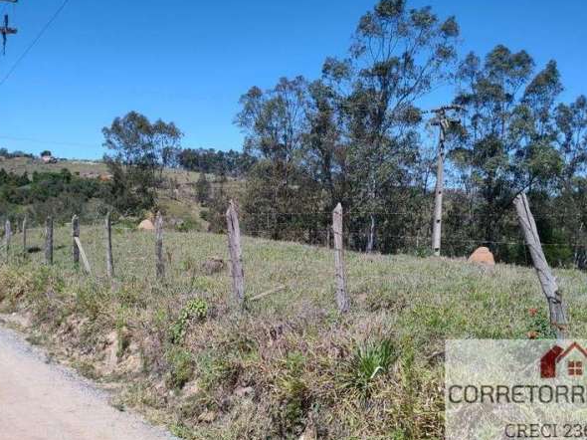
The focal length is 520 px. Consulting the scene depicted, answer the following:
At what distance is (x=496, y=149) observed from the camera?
3557cm

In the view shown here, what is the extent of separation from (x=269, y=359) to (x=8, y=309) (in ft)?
27.0

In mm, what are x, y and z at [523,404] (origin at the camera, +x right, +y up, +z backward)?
(1820, -1459, -4162)

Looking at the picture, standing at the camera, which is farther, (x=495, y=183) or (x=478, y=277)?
(x=495, y=183)

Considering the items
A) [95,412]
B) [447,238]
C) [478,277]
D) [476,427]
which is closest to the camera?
[476,427]

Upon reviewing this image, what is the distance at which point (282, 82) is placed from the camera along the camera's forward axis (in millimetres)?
42437

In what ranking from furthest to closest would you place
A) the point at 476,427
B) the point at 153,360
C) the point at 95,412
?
1. the point at 153,360
2. the point at 95,412
3. the point at 476,427

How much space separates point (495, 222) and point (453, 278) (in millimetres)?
27310

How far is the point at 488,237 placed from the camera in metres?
36.5

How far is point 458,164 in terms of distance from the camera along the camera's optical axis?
35952mm

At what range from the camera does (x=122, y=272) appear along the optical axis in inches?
455

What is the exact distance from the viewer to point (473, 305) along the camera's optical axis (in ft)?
24.5

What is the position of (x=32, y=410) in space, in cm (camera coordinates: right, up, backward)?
(-285, -208, -568)

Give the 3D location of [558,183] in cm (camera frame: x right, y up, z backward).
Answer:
(1791, 246, -3540)

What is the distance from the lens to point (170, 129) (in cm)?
5691

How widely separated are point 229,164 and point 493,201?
128 feet

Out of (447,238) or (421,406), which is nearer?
(421,406)

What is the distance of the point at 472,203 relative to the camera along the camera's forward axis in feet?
121

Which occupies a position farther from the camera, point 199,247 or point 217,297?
point 199,247

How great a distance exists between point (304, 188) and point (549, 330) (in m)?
36.2

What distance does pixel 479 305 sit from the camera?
7.52 m

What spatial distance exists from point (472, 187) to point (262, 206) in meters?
16.1

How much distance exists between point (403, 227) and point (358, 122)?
7971 millimetres
